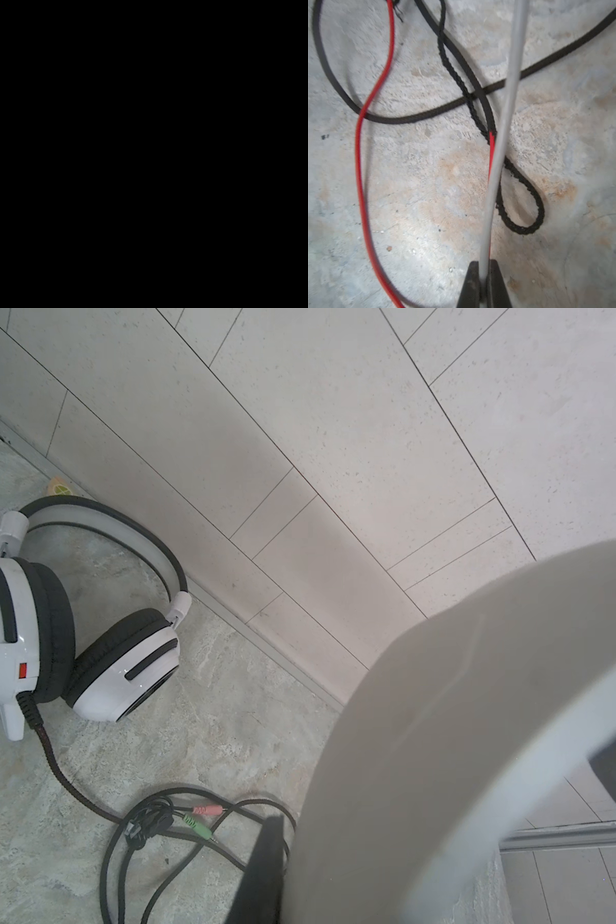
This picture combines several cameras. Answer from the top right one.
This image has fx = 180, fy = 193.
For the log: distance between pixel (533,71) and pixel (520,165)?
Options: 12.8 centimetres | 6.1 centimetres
6.1 centimetres
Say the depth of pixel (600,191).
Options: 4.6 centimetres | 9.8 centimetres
9.8 centimetres
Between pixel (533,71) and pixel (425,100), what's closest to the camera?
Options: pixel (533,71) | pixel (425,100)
pixel (533,71)
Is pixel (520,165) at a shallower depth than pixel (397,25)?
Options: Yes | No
Yes
